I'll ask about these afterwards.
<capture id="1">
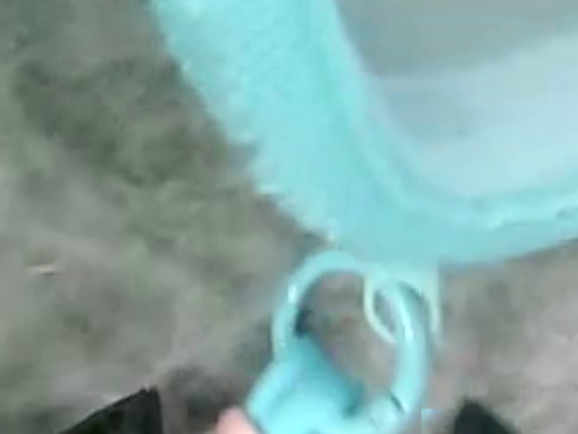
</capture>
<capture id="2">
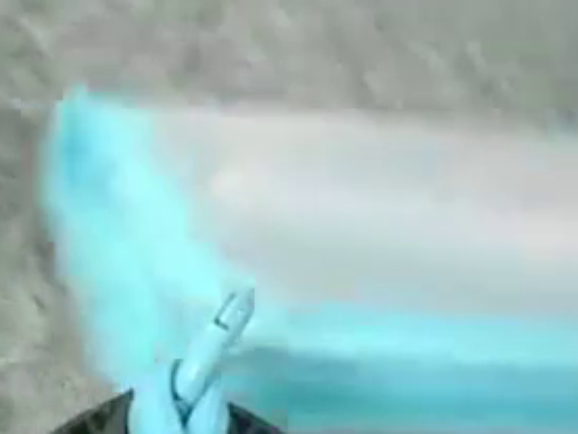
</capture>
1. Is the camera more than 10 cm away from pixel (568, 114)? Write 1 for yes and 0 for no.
1
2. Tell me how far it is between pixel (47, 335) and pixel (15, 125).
Straight-line distance, pixel (47, 335) to pixel (15, 125): 6.6 cm.
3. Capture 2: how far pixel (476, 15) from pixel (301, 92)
Pixel (301, 92) lies at a distance from pixel (476, 15) of about 7.0 cm.
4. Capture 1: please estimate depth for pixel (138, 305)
The z-distance from the camera to pixel (138, 305) is 12.4 cm.
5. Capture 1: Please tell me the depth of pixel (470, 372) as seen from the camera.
The camera is separated from pixel (470, 372) by 13.8 cm.
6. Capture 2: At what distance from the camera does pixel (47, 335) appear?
The estimated depth of pixel (47, 335) from the camera is 27.6 cm.
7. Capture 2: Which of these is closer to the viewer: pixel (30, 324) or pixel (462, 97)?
Between pixel (30, 324) and pixel (462, 97), the one more in the foreground is pixel (30, 324).
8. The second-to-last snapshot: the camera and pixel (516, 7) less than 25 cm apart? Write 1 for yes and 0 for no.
1
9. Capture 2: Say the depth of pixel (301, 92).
Looking through the camera, pixel (301, 92) is about 31.3 cm away.
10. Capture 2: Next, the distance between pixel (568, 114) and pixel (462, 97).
The distance of pixel (568, 114) from pixel (462, 97) is about 3.9 cm.
